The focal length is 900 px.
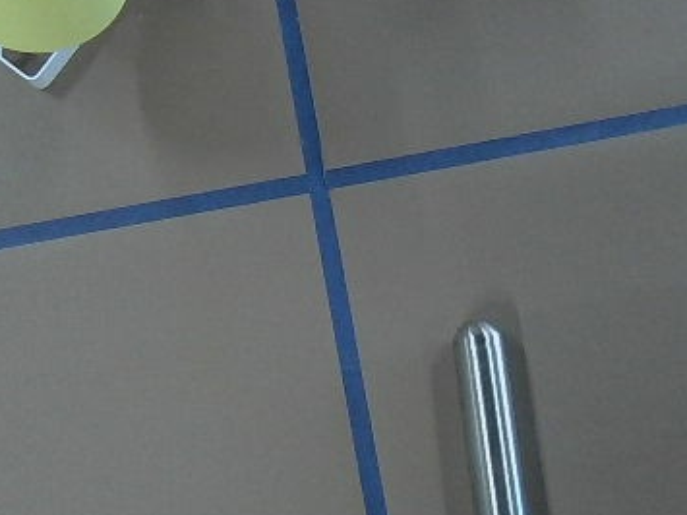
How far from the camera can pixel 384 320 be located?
43.6 cm

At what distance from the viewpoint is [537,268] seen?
437mm

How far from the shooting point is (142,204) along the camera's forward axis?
0.446 meters

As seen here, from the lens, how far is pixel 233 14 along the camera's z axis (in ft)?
1.503

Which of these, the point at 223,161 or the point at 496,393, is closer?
the point at 496,393

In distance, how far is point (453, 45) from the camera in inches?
17.84

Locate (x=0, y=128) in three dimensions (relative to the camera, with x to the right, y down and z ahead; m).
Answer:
(-0.172, -0.064, 0.453)

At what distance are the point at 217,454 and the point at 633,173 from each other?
0.798 ft

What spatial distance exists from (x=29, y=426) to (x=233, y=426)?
9.9 centimetres

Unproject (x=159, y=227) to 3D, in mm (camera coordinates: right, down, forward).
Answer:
(-91, -15, 444)

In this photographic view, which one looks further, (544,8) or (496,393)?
(544,8)

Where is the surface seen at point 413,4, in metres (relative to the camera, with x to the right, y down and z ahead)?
(0.035, -0.126, 0.456)

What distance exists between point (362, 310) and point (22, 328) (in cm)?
16.7

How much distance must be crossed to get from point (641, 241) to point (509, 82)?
3.96 inches

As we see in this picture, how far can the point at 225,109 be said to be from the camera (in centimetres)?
45.2

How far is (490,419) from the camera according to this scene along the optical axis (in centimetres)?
41.1

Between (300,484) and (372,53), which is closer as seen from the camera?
(300,484)

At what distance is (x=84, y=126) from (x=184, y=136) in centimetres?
5.1

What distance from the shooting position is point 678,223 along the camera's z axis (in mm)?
438

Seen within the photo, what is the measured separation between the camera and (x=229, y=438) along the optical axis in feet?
1.410

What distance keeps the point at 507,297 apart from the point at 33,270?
0.764 feet
